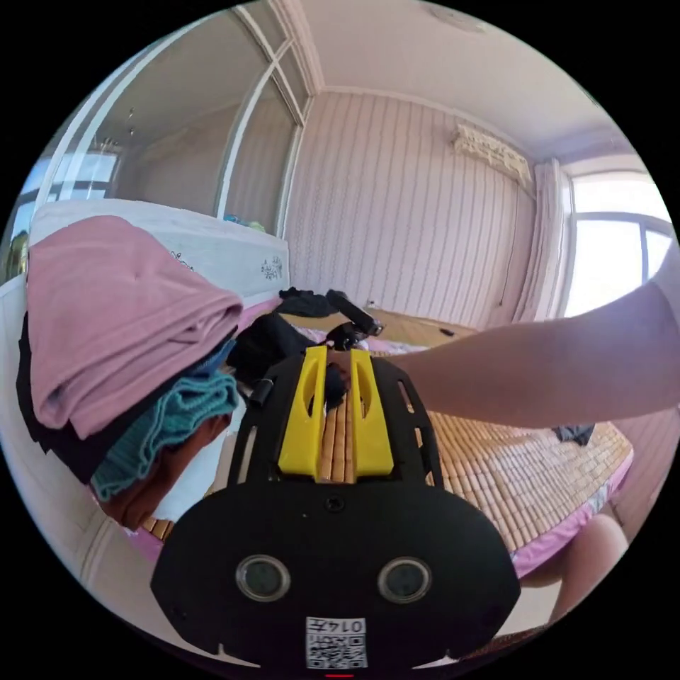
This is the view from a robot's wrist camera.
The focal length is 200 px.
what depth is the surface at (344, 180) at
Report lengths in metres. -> 1.52 metres, roughly.
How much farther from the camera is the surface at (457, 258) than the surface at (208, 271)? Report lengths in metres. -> Roughly 0.94 metres.
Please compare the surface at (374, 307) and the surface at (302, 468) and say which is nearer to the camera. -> Going with the surface at (302, 468).
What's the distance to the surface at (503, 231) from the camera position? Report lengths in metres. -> Roughly 1.59 metres from the viewpoint.
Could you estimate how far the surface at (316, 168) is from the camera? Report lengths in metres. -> Looks like 1.47 metres.
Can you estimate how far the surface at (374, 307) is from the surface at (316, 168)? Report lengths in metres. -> About 1.55 metres.
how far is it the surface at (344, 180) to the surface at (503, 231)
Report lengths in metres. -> approx 1.82 metres
